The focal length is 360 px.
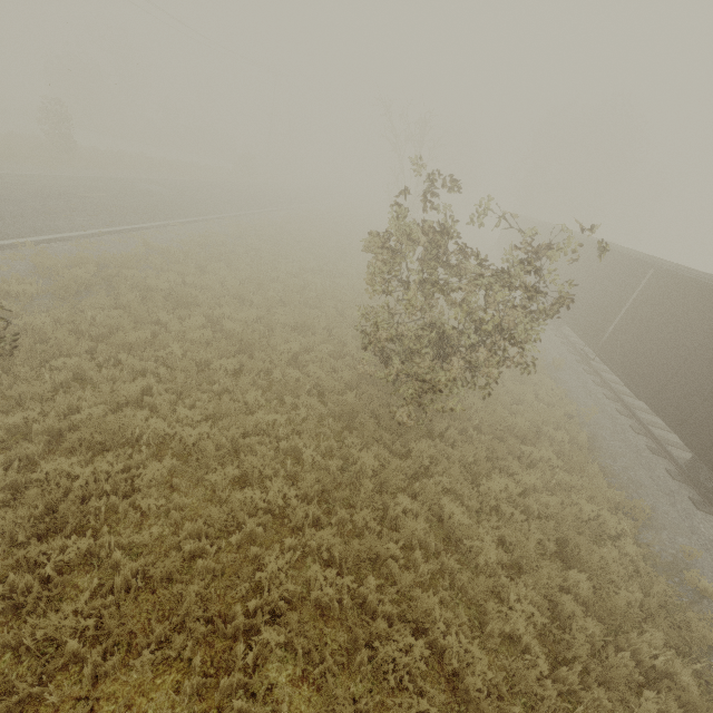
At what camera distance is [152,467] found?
19.0 feet

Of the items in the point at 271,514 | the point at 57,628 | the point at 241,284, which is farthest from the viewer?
the point at 241,284

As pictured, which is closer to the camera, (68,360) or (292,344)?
(68,360)

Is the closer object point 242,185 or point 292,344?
point 292,344

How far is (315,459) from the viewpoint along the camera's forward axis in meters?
7.13

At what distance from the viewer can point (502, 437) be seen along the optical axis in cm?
1012

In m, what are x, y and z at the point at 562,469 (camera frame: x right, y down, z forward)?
(5.50, 3.03, 9.54)

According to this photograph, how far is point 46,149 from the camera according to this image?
22.5m

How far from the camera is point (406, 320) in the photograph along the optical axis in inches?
612

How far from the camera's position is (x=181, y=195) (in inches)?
877

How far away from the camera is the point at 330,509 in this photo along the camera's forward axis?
658cm

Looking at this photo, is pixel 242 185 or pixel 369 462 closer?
pixel 369 462

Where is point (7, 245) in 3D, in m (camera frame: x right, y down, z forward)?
(-10.59, -3.36, 10.80)

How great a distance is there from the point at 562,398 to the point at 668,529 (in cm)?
565

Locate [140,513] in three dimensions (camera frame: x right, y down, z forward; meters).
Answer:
(-3.34, 2.43, 5.53)

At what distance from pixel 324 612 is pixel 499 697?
2598 millimetres

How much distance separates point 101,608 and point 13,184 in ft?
62.4

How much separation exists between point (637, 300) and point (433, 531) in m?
11.9

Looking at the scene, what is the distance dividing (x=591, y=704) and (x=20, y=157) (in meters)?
30.4

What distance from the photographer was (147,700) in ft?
12.7

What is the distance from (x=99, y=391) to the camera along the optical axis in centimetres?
737

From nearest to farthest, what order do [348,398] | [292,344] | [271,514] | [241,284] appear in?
[271,514] < [348,398] < [292,344] < [241,284]

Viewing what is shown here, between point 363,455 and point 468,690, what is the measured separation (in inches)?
146
